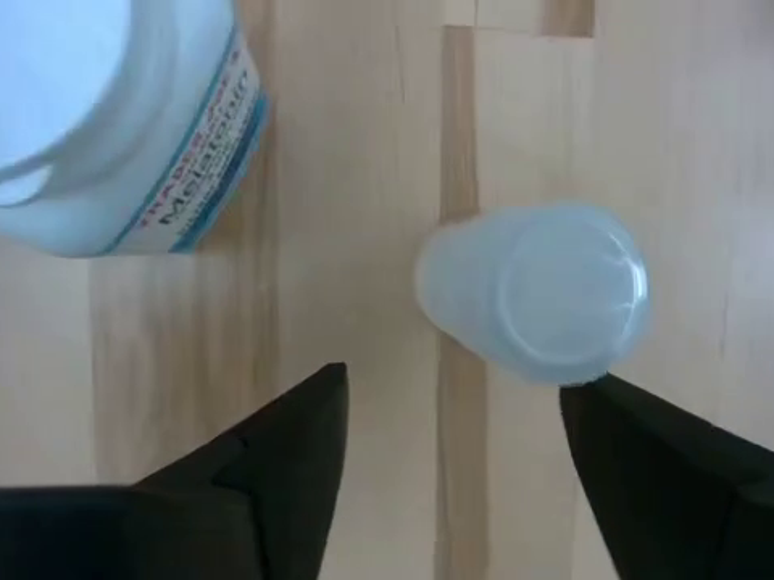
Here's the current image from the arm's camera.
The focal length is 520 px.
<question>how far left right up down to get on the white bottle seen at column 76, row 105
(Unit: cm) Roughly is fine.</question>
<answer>4 cm left and 6 cm up, then it's aligned.</answer>
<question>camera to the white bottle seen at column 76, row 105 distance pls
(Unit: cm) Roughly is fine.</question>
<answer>Maybe 5 cm.</answer>
